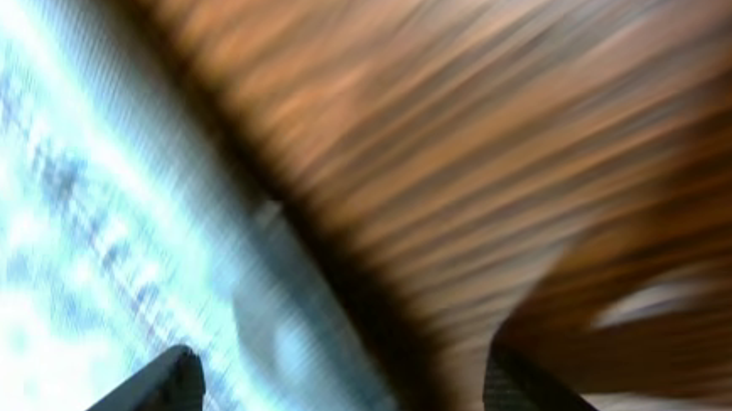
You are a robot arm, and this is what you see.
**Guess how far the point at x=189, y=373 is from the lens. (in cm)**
9 cm.

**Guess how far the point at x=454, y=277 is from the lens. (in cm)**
10 cm.

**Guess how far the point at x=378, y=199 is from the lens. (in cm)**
9 cm.

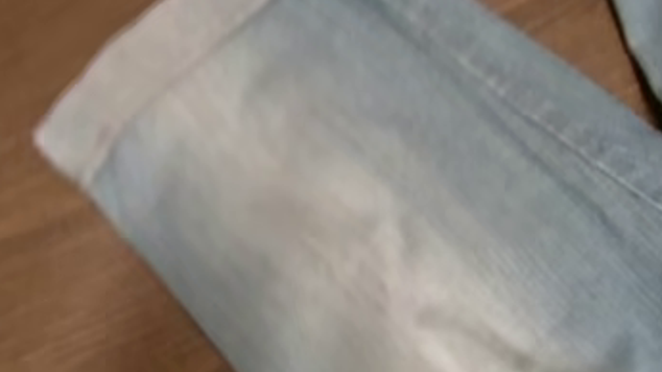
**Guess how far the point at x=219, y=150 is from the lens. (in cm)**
31 cm.

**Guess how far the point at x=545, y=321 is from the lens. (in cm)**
31 cm.

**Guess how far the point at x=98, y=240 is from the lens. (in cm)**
30 cm.

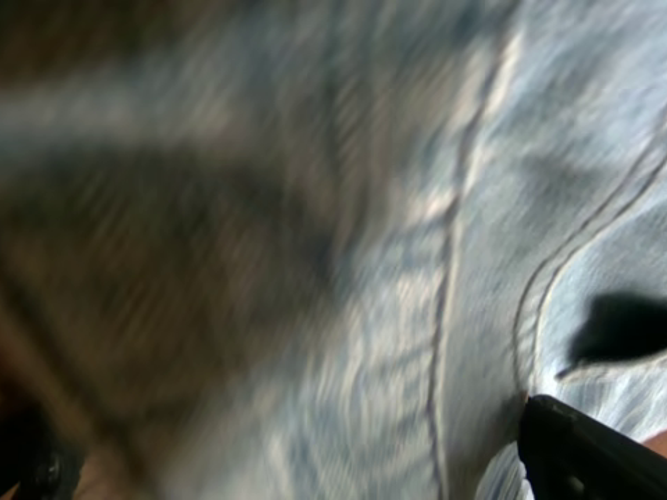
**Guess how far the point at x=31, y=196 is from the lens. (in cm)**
8 cm.

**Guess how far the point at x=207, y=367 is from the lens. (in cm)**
10 cm.

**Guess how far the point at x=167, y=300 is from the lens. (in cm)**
9 cm.

